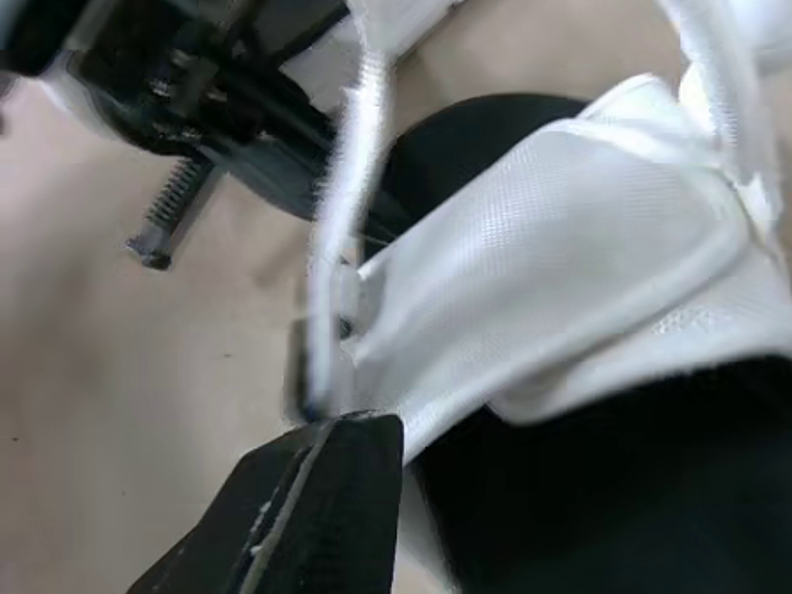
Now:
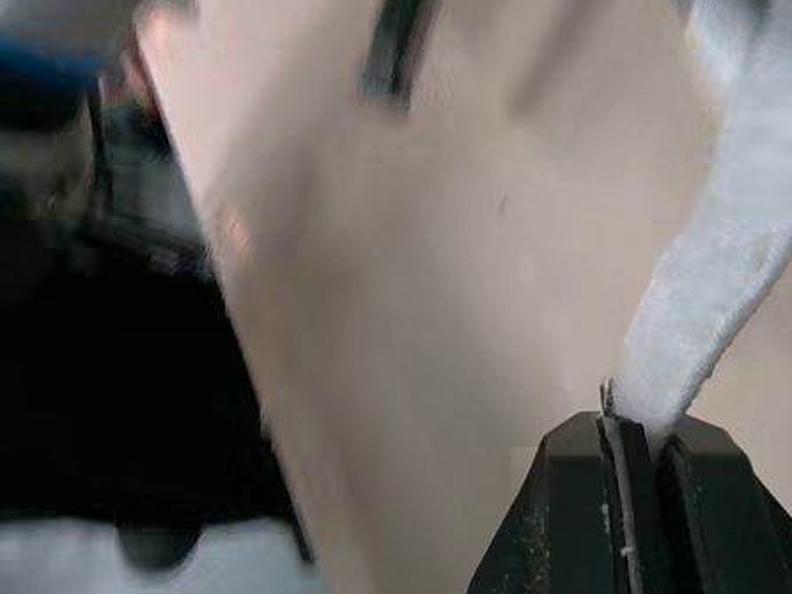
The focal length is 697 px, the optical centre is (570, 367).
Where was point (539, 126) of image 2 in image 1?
[272, 300]
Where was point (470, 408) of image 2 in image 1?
[168, 505]
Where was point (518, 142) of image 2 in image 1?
[254, 306]
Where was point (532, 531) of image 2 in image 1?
on the gripper
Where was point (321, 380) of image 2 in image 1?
[45, 459]
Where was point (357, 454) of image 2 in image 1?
[61, 529]
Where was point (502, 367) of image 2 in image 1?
[200, 478]
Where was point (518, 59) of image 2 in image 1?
[270, 242]
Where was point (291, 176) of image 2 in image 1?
[62, 270]
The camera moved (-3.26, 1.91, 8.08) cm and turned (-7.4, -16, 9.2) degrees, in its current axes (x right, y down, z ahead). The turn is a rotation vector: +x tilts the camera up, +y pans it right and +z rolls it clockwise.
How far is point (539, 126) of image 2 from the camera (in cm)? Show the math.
In image 1: (272, 300)
Lens distortion: small
Corrected for the turn = (272, 300) rotated by (7.4, 16, -9.2) degrees = (466, 247)
Parallax in y = 247 − 126 = 121 px
Pixels from centre = 247 − 367 = -120 px
Depth = (focal length × move down − pixels from centre × move ahead) ÷ parallax = (697 × 1.91 − (-120) × 8.08) ÷ 121 = (1331.27 − (-969.6)) ÷ 121 = 2300.87 ÷ 121 = 19.0 cm
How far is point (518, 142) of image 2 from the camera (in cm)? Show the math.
In image 1: (254, 306)
Lens distortion: small
Corrected for the turn = (254, 306) rotated by (7.4, 16, -9.2) degrees = (452, 256)
Parallax in y = 256 − 142 = 114 px
Pixels from centre = 256 − 367 = -111 px
Depth = (focal length × move down − pixels from centre × move ahead) ÷ parallax = (697 × 1.91 − (-111) × 8.08) ÷ 114 = (1331.27 − (-896.88)) ÷ 114 = 2228.15 ÷ 114 = 19.5 cm
